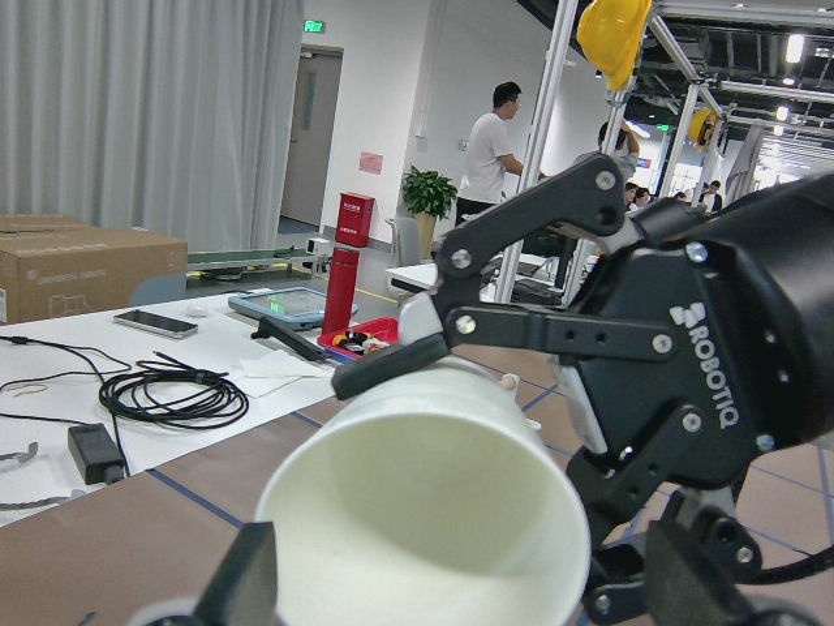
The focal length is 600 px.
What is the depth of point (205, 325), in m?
1.384
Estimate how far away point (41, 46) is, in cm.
307.9
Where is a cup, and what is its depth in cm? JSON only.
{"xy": [424, 509], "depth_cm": 20.2}
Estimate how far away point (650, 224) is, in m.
0.197
